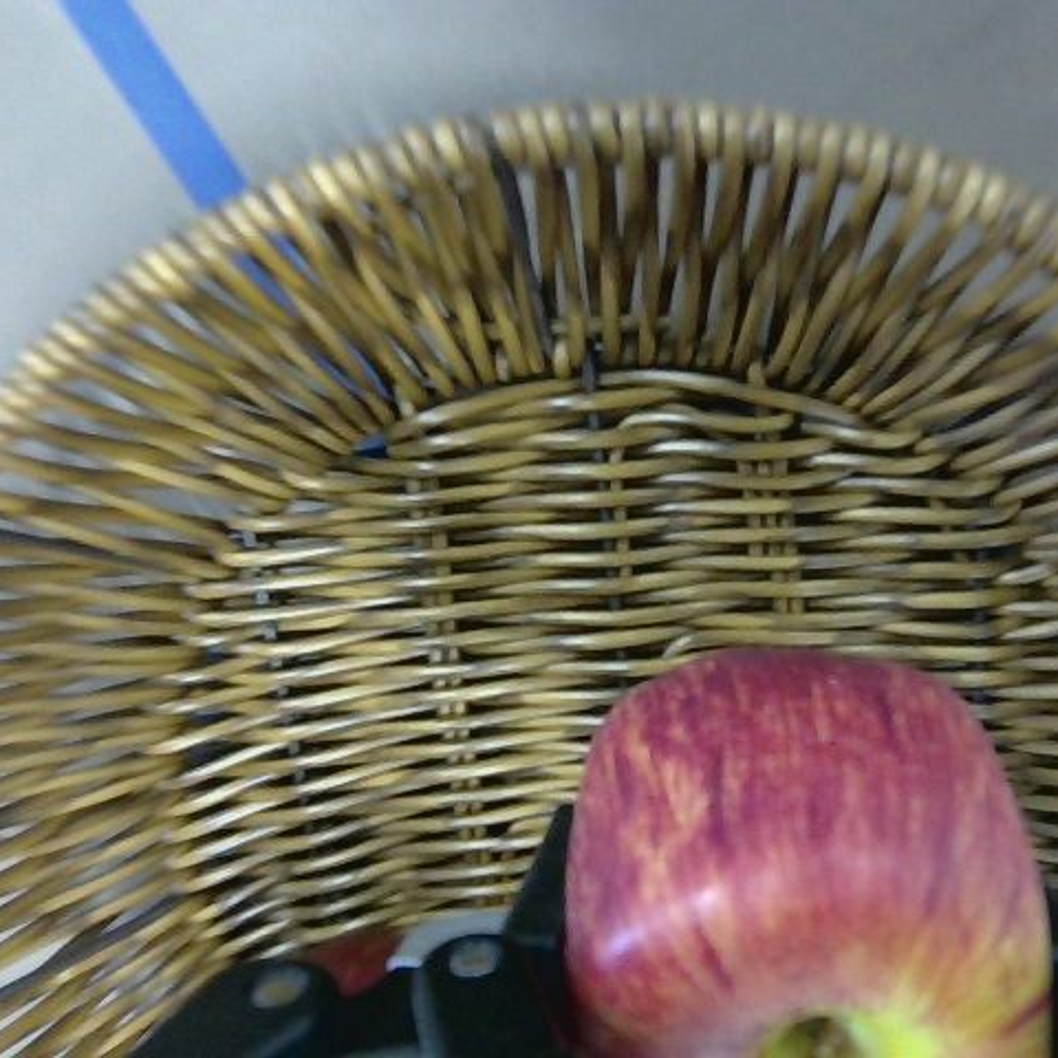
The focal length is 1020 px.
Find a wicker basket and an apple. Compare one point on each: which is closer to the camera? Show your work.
Wicker basket: pixel (512, 413), depth ≈ 20.5 cm
Apple: pixel (805, 880), depth ≈ 10.9 cm
Compare the depths: 10.9 < 20.5
Answer: apple
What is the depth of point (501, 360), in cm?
20.2
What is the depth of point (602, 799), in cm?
12.4
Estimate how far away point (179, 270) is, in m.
0.167
